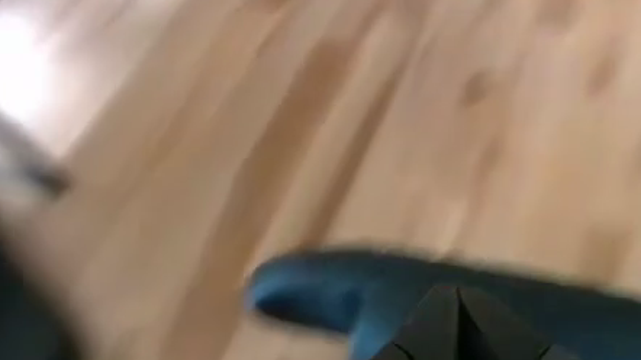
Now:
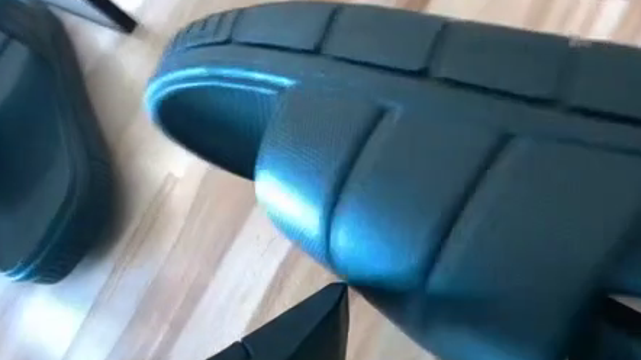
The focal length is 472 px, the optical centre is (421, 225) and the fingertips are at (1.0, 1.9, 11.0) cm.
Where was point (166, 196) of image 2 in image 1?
[130, 345]
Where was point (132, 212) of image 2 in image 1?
out of view
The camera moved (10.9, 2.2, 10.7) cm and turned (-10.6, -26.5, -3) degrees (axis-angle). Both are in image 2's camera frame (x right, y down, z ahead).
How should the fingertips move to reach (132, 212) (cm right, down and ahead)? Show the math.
In image 1: out of view, so can't triangulate
Estimated depth: about 25.6 cm
Right of the camera = (x - centre x) * depth / focal length = (132 - 421) * 25.6 / 472 = -15.7 cm
Down from the camera = (y - centre y) * depth / focal length = (212 - 225) * 25.6 / 472 = -0.7 cm
Offset = (right, down, depth) - fingertips = (-15.7, -0.7, 25.6) - (1.0, 1.9, 11.0) = (-16.7, -2.6, 14.6) cm
Is that point where the fingertips would close? no
